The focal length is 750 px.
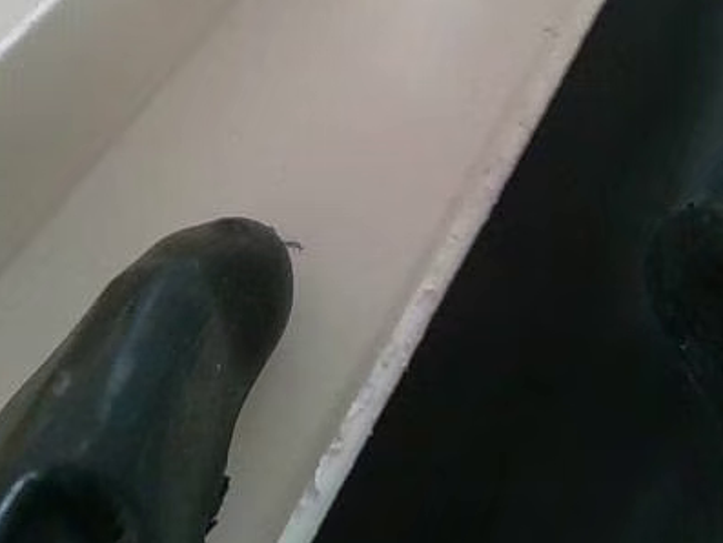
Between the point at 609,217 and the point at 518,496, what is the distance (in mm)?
58

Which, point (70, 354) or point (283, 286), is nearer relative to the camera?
point (70, 354)

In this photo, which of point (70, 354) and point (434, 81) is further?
point (434, 81)

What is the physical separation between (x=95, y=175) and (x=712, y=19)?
0.488 ft

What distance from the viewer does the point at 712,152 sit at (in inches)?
6.38

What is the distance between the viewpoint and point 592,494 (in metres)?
0.126

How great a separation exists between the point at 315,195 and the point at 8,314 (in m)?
0.053

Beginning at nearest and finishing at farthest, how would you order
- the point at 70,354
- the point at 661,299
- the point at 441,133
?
the point at 70,354, the point at 661,299, the point at 441,133

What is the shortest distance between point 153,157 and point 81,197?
0.58 inches

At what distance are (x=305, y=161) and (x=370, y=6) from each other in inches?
1.75

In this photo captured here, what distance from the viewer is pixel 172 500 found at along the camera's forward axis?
0.215 ft

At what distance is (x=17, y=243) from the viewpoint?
0.407ft

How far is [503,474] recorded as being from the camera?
12.2 centimetres

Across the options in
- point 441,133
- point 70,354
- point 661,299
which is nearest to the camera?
point 70,354

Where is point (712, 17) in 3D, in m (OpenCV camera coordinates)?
(0.088, -0.064, 0.178)

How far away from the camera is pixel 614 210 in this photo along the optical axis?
0.147 m

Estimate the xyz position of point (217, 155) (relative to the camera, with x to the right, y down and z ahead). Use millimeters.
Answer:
(-26, -22, 139)

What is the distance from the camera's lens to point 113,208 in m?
0.131

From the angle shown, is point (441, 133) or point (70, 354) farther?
point (441, 133)

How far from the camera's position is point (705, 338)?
0.085m

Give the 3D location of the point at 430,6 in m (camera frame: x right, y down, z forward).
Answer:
(0.015, -0.059, 0.161)

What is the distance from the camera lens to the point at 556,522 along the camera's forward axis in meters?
0.123
